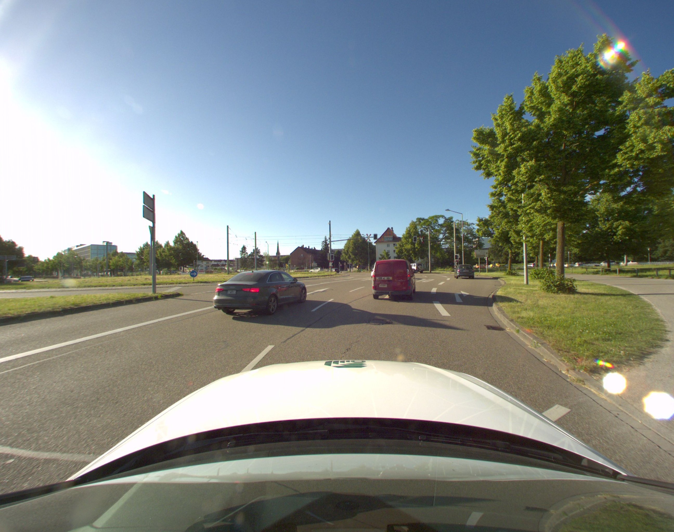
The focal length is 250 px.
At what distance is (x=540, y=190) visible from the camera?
10353 mm

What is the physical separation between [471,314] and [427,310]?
132 centimetres

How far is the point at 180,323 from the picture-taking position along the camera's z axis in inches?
271

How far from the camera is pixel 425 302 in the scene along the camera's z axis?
10189mm

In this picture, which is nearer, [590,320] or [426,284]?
[590,320]

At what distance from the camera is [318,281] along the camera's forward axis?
22785 millimetres

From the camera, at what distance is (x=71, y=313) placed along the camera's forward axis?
8.22 m

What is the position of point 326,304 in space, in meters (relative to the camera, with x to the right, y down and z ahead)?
(-0.61, 1.56, 9.95)

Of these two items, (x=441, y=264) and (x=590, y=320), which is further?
(x=441, y=264)

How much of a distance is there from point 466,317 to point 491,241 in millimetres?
29128

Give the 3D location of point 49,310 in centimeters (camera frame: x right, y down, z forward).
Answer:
(-915, 144, 790)

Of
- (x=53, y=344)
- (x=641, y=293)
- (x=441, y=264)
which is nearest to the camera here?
(x=53, y=344)

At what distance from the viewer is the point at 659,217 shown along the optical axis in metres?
16.7

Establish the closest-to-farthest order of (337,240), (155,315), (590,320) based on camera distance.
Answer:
(590,320) < (155,315) < (337,240)

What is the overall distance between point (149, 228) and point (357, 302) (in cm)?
1095

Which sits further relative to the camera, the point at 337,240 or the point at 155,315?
the point at 337,240

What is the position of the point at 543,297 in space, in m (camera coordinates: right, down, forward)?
(8.15, 1.33, 10.17)

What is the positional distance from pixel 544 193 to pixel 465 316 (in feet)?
18.8

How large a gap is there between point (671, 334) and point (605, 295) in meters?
6.59

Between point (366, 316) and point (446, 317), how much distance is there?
7.55ft

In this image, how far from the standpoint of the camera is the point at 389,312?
8.19m

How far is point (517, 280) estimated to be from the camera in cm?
1835

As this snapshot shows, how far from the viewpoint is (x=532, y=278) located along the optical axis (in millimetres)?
19781
